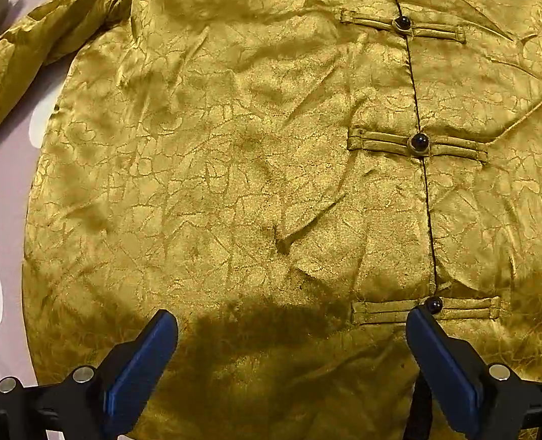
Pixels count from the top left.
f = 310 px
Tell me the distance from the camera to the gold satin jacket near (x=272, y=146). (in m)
0.172
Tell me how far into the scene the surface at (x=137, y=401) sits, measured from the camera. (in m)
0.075
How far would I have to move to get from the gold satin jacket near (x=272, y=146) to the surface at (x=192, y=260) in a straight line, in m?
0.078
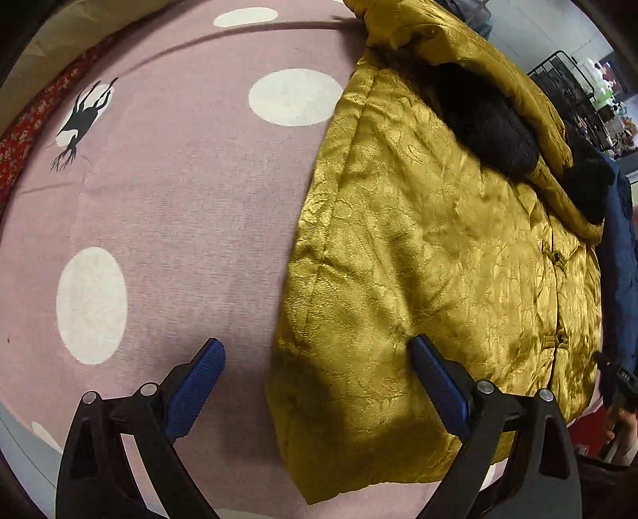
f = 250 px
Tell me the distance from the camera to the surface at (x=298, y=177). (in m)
0.122
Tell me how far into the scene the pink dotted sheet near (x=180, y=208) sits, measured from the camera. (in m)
0.109
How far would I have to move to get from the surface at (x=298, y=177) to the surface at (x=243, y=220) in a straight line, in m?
0.037
